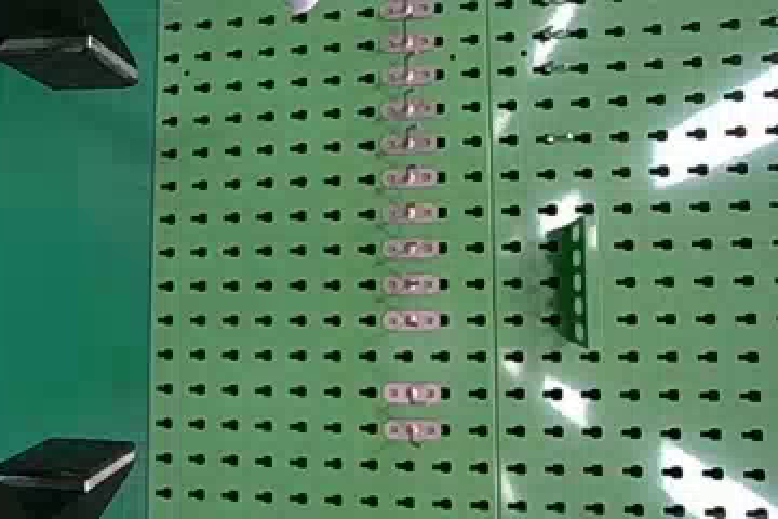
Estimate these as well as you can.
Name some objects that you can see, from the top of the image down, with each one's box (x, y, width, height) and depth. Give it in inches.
metal hook: [532, 26, 49, 17], 25.9 in
metal hook: [534, 61, 54, 15], 25.8 in
green metal holder: [540, 218, 50, 130], 24.2 in

